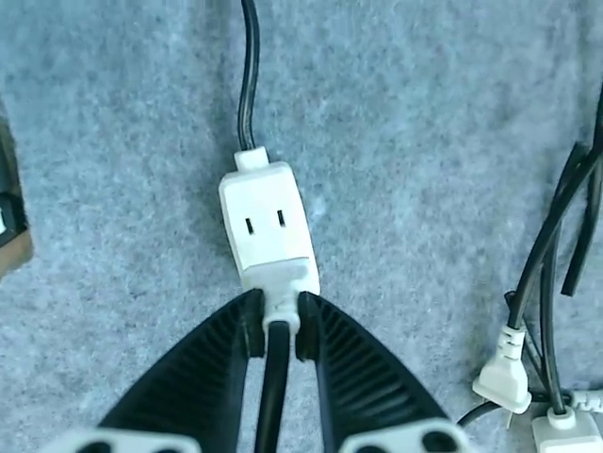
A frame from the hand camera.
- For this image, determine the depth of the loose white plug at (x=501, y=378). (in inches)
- Its depth is about 7.6 inches.
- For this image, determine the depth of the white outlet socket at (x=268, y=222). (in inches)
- Its depth is about 6.1 inches.
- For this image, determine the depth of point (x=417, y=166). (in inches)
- Its depth is about 6.9 inches.
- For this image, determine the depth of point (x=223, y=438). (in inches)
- Its depth is about 3.2 inches.
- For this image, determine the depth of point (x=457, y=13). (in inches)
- Its depth is about 6.3 inches.
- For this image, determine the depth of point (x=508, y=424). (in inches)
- Its depth is about 8.6 inches.
